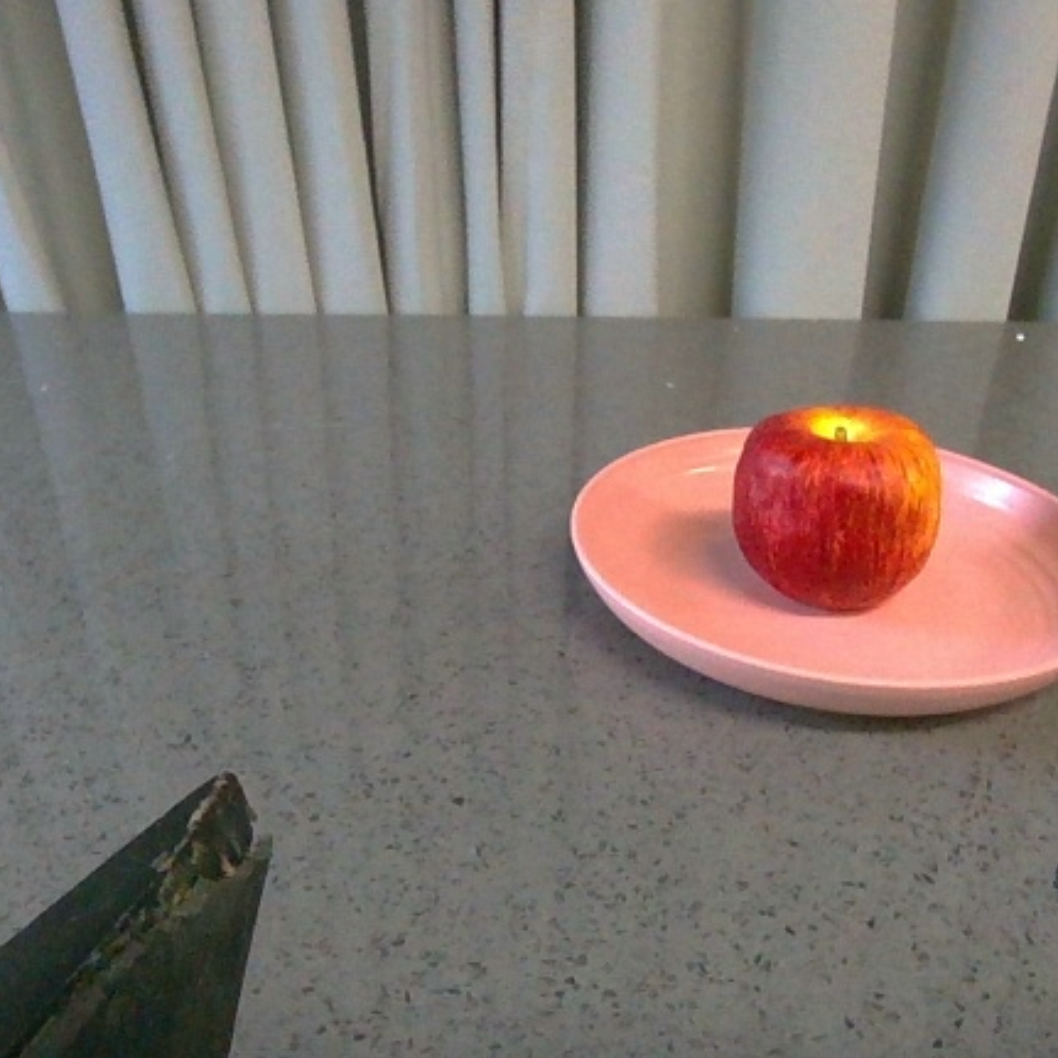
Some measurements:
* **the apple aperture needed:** 6.9 cm
